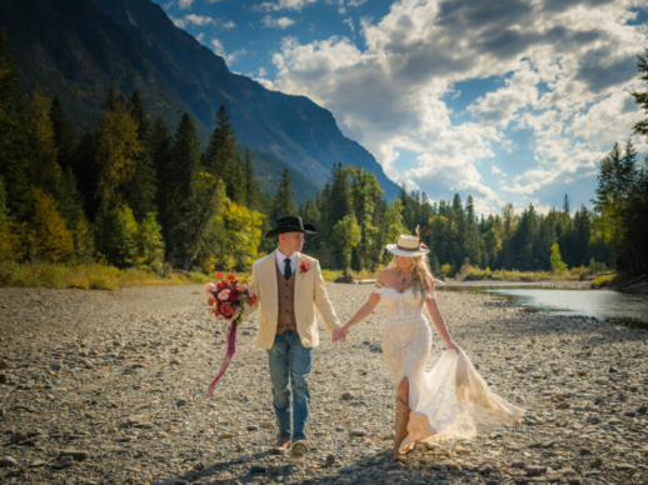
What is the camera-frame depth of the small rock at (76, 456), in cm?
434.0
